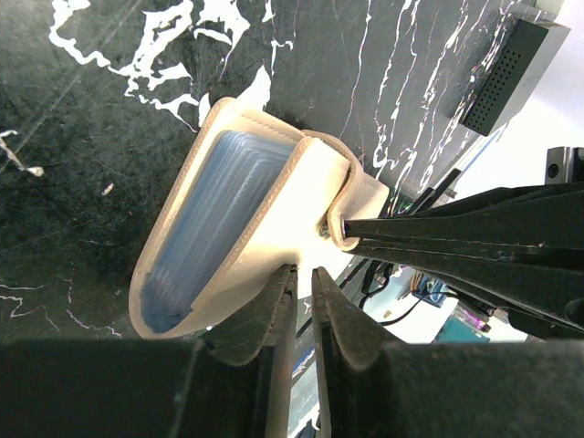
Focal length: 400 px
- What depth would a depth sensor at the camera report for the spot at (47, 317), in millimetres?
- 104 mm
- Find the depth of the spot at (303, 223). [millimetres]
- 128 mm
- Is the spot at (46, 98) more in the foreground than the spot at (494, 279)? Write 1 for yes and 0 for no.
- 1
- Which is further into the scene, the spot at (388, 35) or the spot at (88, 291)?
- the spot at (388, 35)
- how far away is the spot at (536, 329) from the camera in this shot
[millimetres]
- 154 mm
